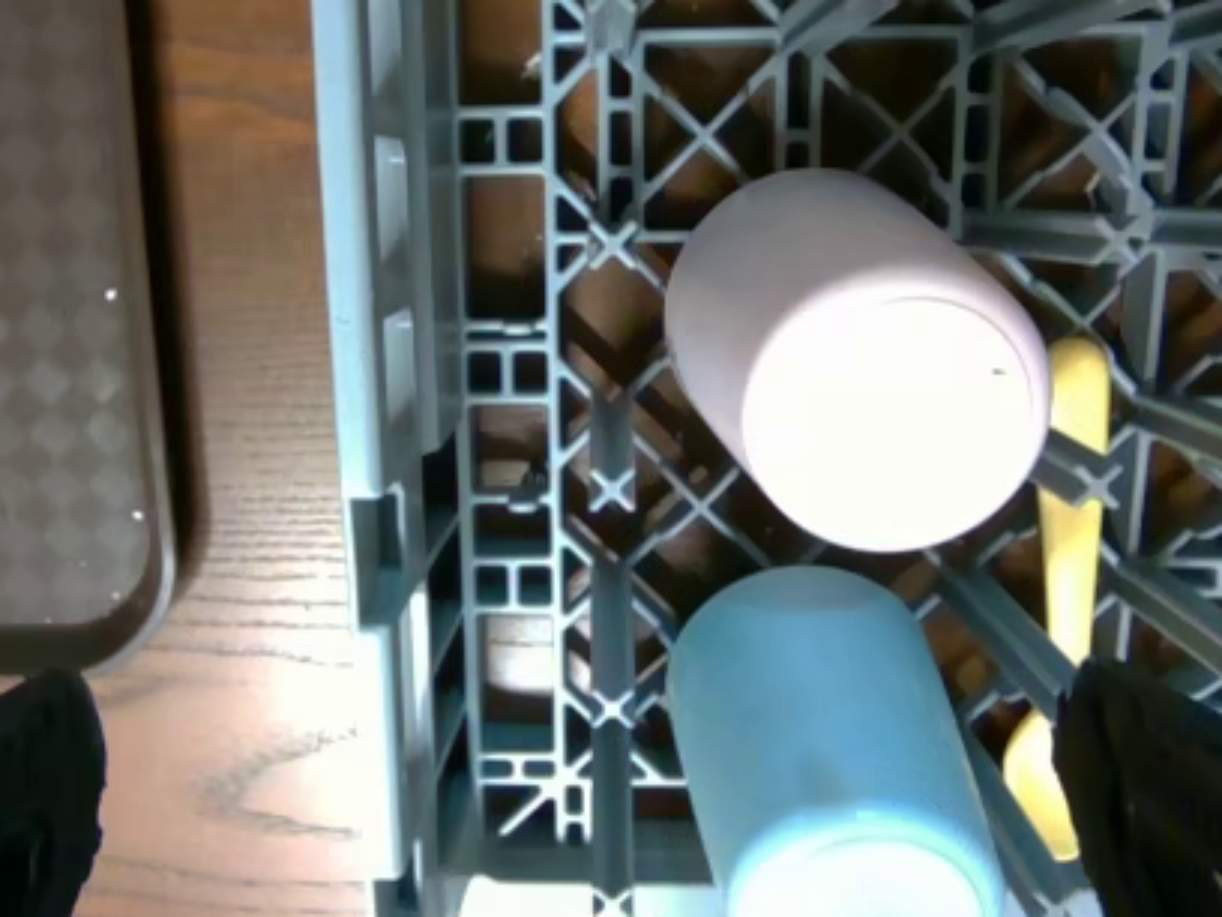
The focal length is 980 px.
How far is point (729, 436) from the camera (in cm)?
19.5
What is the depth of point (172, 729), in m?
0.338
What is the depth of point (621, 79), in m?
0.276
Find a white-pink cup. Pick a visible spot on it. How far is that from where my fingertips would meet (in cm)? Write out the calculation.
Where the fingertips would meet: at (558, 748), depth: about 9.5 cm
White-pink cup: at (858, 352), depth: about 17.4 cm
Ahead = object depth - fingertip depth = 17.4 - 9.5 = 7.9 cm
Right of the fingertips: about 5.3 cm
Down from the fingertips: about -4.2 cm
Straight-line distance = sqrt(ahead^2 + right^2 + down^2) = sqrt(7.9^2 + 5.3^2 + (-4.2)^2) = 10.4 cm
